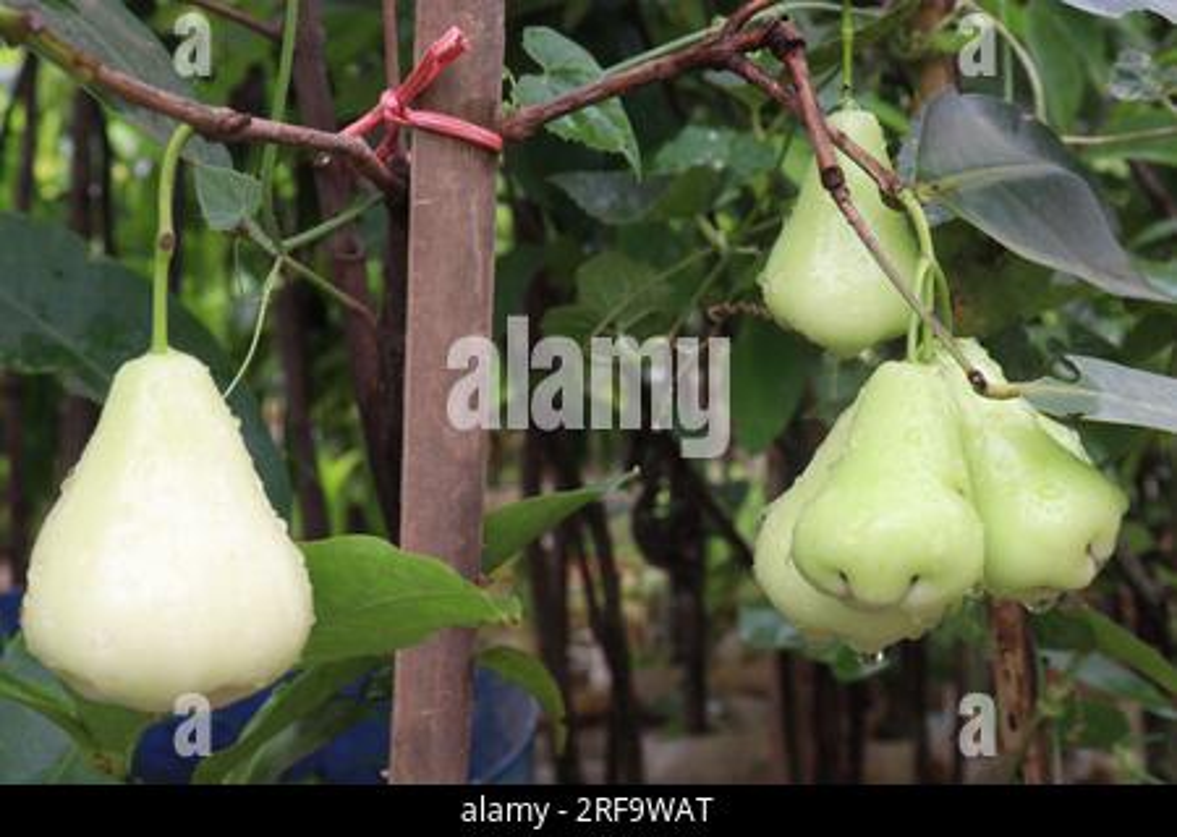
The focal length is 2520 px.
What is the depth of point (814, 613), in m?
0.568
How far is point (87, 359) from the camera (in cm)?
70.8
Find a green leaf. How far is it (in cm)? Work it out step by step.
Location: (1021, 189)
Endpoints: (924, 111), (1167, 299)
Apparent span = √((1167 − 924)² + (299 − 111)²) = 307 px
Actual span ≈ 7.2 cm
Distance from the camera = focal length × actual span / apparent span = 2520 × 7.2 / 307 = 59.1 cm
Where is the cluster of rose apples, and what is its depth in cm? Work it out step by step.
Location: (914, 456)
Endpoints: (835, 116), (966, 592)
Apparent span = √((966 − 835)² + (592 − 116)²) = 494 px
Actual span ≈ 10.9 cm
Distance from the camera = focal length × actual span / apparent span = 2520 × 10.9 / 494 = 55.6 cm
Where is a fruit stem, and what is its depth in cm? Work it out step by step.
Location: (166, 236)
Endpoints: (155, 351), (176, 129)
Apparent span = √((176 − 155)² + (351 − 129)²) = 223 px
Actual span ≈ 4.6 cm
Distance from the camera = focal length × actual span / apparent span = 2520 × 4.6 / 223 = 52.0 cm
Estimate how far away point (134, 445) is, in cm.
52.0
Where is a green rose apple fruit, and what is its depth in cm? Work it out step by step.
Location: (166, 553)
Endpoints: (160, 354), (168, 710)
Apparent span = √((168 − 160)² + (710 − 354)²) = 356 px
Actual span ≈ 7.2 cm
Distance from the camera = focal length × actual span / apparent span = 2520 × 7.2 / 356 = 51.0 cm
